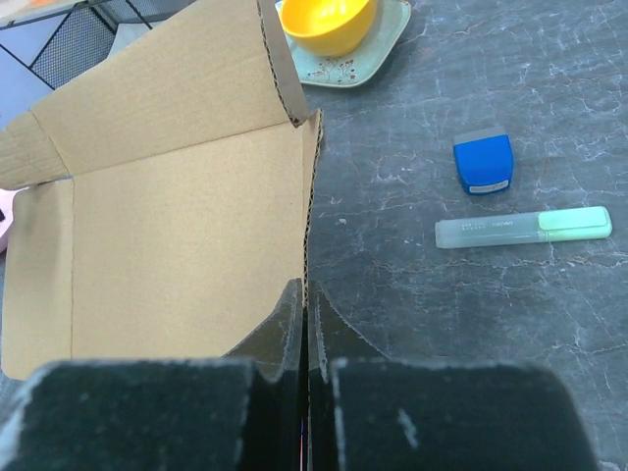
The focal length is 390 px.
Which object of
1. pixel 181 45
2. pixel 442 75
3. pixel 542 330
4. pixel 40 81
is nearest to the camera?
pixel 181 45

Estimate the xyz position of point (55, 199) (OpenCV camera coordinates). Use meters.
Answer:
(-0.209, -0.030, 0.309)

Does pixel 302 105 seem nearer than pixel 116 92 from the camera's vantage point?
Yes

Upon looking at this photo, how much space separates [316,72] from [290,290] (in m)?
0.382

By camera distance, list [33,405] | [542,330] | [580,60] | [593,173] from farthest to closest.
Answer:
[580,60]
[593,173]
[542,330]
[33,405]

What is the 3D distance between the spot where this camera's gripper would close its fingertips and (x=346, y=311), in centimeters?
17.9

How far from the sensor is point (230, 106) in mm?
192

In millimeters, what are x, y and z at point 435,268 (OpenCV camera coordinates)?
(98, 26, 307)

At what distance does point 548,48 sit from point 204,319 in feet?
1.265

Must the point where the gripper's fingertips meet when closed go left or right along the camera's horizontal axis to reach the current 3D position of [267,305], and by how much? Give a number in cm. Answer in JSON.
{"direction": "left", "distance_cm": 2.0}

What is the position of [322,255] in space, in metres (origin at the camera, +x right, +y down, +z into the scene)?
(0.009, 0.017, 0.352)

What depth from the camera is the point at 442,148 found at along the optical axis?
0.352 meters

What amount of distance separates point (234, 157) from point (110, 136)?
0.104m

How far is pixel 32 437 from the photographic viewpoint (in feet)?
0.098

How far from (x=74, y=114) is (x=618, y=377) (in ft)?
1.272

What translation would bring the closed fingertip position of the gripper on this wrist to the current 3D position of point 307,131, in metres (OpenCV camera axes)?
(0.000, -0.068, 0.025)

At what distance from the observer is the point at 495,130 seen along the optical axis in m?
0.316

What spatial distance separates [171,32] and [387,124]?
0.833 feet

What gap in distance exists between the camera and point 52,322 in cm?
30.1

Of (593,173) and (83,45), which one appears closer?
(593,173)

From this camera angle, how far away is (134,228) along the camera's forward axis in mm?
253

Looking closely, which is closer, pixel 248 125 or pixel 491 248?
pixel 248 125

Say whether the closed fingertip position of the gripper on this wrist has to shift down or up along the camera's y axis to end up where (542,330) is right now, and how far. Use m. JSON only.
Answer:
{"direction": "down", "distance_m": 0.044}

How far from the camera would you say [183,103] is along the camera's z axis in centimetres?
20.4

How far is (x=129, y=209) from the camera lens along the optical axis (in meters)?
0.257

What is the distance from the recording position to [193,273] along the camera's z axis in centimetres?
22.0

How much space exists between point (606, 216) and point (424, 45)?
261 millimetres
